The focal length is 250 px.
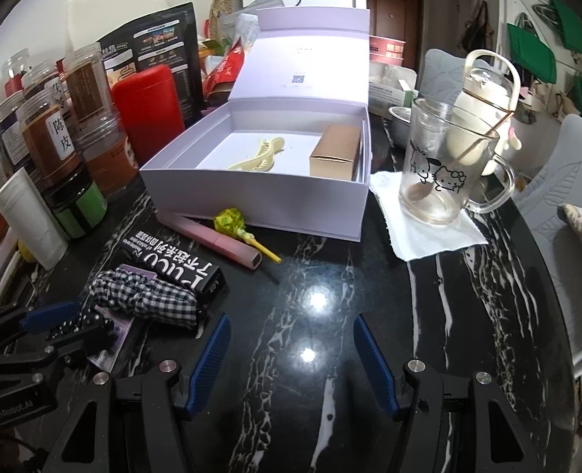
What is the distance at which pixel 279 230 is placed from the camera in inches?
8.73

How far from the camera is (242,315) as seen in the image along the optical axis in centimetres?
16.5

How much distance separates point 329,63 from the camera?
333mm

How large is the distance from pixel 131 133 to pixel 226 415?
367 millimetres

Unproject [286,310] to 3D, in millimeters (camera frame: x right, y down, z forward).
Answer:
(-3, 52, 167)

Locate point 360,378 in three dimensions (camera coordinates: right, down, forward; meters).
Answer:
(0.043, 0.088, 0.130)

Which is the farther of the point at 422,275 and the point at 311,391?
the point at 422,275

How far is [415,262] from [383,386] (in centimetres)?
14.4

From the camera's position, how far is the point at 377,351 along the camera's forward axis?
8.4 centimetres

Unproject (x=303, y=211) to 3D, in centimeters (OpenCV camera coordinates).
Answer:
(1.1, -2.1, 20.0)

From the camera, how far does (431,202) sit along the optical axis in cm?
19.9

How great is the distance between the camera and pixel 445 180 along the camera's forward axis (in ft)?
0.57

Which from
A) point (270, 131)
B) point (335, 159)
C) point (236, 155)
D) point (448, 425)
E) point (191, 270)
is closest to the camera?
point (448, 425)

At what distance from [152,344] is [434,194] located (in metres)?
0.26

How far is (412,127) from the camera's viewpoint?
180mm

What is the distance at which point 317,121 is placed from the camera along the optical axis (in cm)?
34.8

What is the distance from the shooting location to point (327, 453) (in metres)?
0.10

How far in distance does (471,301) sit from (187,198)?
273 mm

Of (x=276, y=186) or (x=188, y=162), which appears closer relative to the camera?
(x=276, y=186)

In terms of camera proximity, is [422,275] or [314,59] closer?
[422,275]

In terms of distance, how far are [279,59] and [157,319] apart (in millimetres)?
428

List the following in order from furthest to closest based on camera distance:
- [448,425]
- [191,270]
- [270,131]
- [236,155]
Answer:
[270,131], [236,155], [191,270], [448,425]

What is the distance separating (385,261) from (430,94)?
0.78 m
